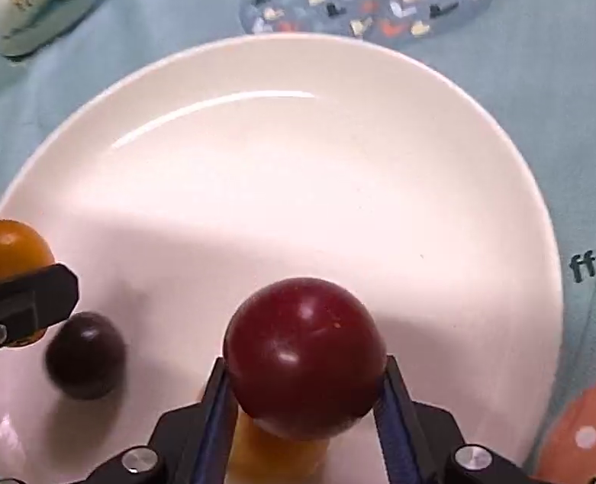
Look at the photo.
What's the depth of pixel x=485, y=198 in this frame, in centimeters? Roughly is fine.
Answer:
16
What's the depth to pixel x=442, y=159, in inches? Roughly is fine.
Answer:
7
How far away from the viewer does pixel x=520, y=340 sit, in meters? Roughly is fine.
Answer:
0.13
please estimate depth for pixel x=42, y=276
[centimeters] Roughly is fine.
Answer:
13
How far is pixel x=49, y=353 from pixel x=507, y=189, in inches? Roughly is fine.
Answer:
7
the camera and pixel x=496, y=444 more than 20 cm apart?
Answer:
No
